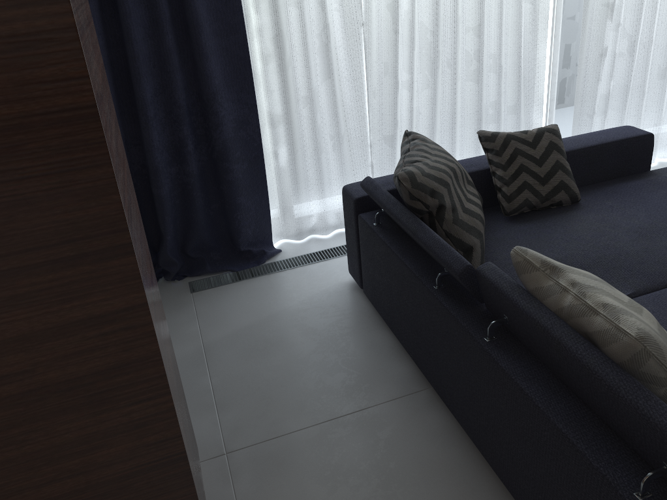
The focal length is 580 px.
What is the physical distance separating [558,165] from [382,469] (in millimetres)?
1540

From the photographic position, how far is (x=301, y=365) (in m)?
2.32

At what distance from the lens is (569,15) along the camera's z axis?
3.34m

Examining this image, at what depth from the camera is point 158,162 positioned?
8.71ft

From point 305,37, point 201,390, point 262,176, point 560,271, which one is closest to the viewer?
point 560,271

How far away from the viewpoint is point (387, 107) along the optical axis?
9.95 feet

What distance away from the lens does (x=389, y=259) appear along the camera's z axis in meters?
2.22

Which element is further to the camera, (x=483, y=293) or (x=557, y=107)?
(x=557, y=107)

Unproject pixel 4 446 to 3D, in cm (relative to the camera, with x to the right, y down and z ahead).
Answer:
(-69, 41, 124)

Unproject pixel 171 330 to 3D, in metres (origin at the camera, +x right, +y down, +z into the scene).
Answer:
(-0.72, 0.36, 2.60)

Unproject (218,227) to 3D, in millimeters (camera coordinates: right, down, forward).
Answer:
(-600, -117, 3023)

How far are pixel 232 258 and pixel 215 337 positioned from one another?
24.8 inches

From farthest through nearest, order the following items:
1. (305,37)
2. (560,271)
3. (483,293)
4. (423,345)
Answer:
(305,37)
(423,345)
(483,293)
(560,271)

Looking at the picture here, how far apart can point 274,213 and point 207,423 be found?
1321mm

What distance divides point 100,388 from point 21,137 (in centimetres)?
56

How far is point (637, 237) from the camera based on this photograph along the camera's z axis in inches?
90.7

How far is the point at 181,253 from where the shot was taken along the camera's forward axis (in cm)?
300

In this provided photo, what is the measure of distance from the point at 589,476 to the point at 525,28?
2.55m

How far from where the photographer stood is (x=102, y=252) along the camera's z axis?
1.12m

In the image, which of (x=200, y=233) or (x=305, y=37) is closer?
(x=305, y=37)

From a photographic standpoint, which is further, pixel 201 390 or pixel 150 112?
pixel 150 112

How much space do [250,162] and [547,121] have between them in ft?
6.19

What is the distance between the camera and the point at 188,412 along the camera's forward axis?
6.14 ft
